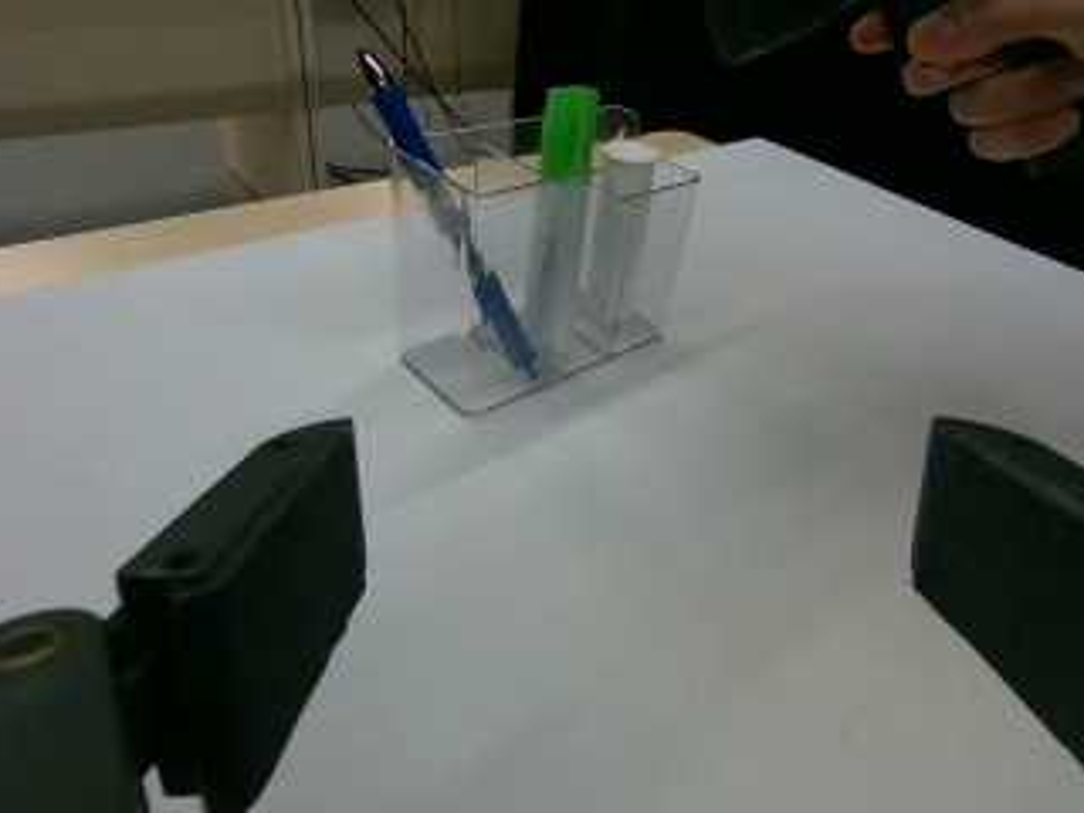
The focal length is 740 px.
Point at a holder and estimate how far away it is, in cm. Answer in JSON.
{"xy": [496, 215], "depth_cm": 26.4}
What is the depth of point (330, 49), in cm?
157.9
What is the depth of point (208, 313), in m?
0.358
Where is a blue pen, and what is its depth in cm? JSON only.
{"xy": [391, 103], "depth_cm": 27.7}
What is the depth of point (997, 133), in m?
0.292
